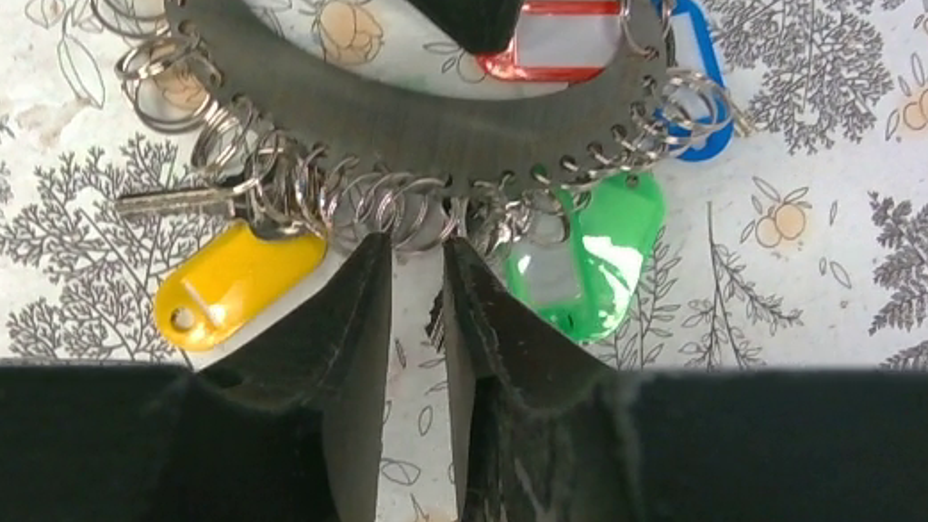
<question>Suppose the picture is mirrored left-to-right. Is the yellow tag at pixel (241,273) then to the left or right of the green tag at pixel (581,282)?</question>
<answer>Right.</answer>
<question>If a hook dragged the yellow tag at pixel (241,273) horizontally until it lined up with the picture's centre, would it move right or left?</question>
<answer>Right.</answer>
